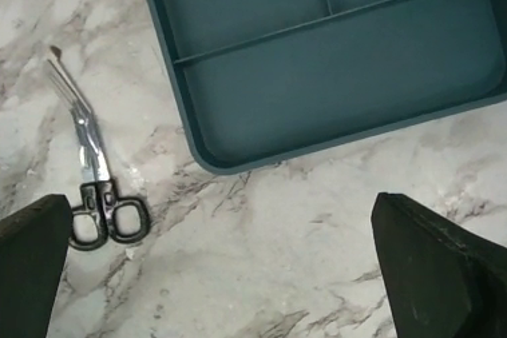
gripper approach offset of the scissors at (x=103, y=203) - 11.9 centimetres
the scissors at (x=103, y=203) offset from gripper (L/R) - 9.0 centimetres left
